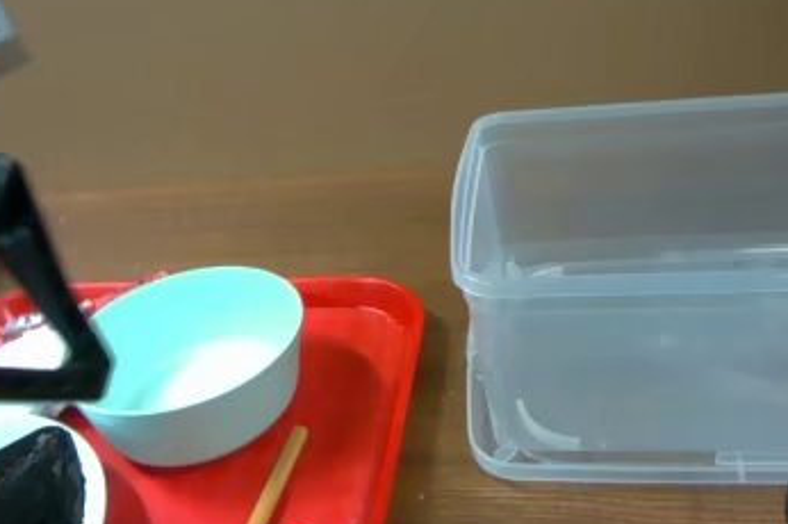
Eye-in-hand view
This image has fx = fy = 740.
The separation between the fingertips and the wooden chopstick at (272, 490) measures 257 millimetres.
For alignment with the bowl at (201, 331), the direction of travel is left.
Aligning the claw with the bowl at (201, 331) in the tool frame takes 131 millimetres to the left and 166 millimetres down.
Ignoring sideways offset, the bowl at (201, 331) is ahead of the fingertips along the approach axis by 267 millimetres.
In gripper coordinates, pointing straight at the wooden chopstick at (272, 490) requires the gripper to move down.
